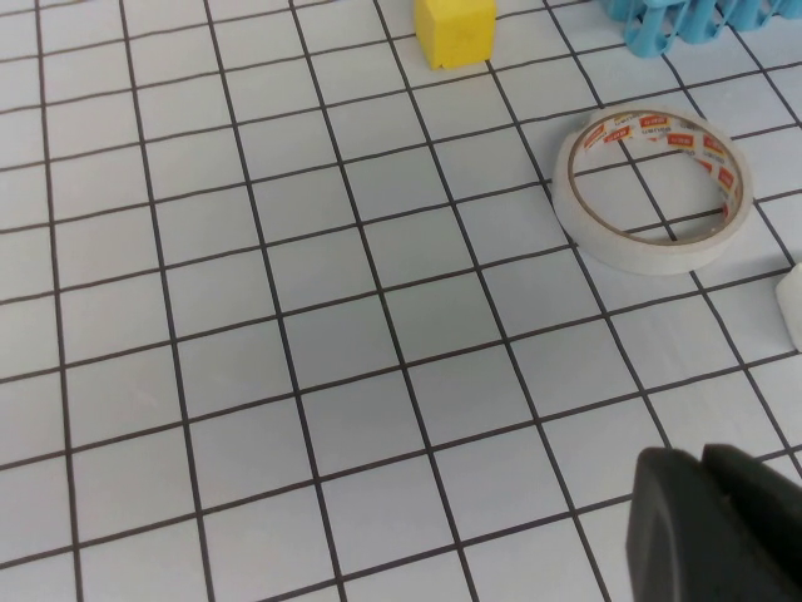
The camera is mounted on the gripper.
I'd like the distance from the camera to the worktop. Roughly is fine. Roughly 373 mm.
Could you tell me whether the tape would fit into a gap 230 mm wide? yes
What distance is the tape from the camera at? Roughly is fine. Around 412 mm.
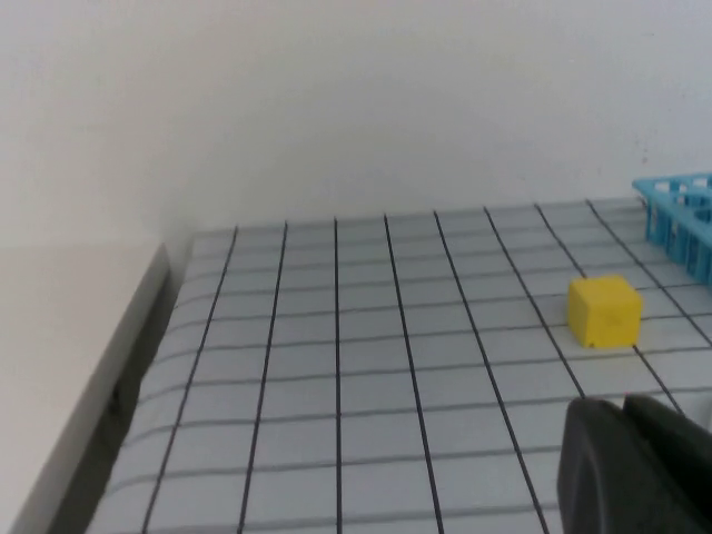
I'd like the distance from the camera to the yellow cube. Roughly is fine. Roughly 460 mm.
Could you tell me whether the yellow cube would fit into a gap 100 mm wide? yes
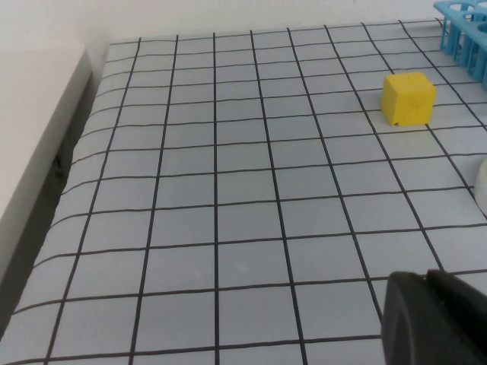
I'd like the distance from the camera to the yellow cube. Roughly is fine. Roughly 434 mm.
